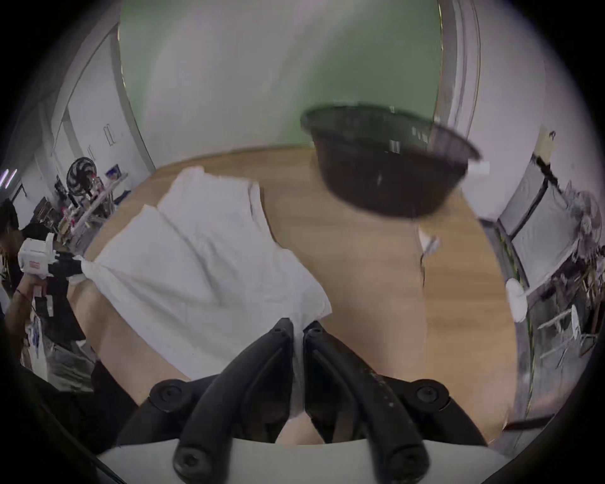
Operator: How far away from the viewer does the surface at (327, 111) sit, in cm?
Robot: 36.1 cm.
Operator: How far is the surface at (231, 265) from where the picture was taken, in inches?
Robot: 9.2 in.
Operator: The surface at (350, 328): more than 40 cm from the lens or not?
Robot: Nope.
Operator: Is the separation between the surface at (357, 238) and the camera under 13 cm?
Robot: Nope.
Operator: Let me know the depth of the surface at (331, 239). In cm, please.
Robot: 28.1 cm.
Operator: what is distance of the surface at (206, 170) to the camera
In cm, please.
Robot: 49.8 cm.
